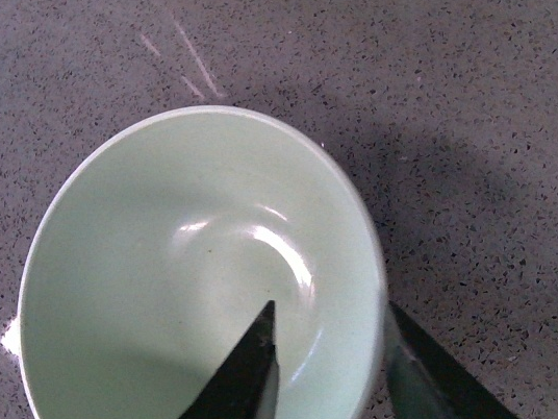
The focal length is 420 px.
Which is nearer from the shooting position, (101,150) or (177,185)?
(101,150)

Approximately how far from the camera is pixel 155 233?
7.38 inches

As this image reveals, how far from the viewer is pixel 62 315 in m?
0.160

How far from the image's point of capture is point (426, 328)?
17.9 cm

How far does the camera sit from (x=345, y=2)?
230mm

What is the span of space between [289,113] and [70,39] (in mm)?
166

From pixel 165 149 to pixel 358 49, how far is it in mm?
123

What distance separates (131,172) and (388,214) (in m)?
0.116

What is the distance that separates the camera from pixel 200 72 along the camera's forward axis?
24.6 cm

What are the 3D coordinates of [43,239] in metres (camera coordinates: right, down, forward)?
(-0.086, 0.011, 0.152)

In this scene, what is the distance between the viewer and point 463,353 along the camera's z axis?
0.567 feet

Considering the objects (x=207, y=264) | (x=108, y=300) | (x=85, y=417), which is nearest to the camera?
(x=85, y=417)

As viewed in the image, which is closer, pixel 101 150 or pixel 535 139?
pixel 101 150

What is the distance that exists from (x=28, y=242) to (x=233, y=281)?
14.0 cm

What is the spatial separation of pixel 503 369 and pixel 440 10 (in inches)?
6.92

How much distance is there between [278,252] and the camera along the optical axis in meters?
0.190

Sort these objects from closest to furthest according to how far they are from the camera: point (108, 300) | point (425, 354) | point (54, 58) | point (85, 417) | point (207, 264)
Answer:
1. point (425, 354)
2. point (85, 417)
3. point (108, 300)
4. point (207, 264)
5. point (54, 58)

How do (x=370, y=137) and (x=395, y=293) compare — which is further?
(x=370, y=137)

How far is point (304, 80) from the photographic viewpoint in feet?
0.740

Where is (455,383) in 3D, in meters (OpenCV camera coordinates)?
(0.031, 0.030, 0.070)

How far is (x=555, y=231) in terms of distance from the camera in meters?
0.175

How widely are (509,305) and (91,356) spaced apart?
6.83 inches

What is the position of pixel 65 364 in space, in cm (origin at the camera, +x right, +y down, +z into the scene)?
(-8.0, 5.8, 15.3)
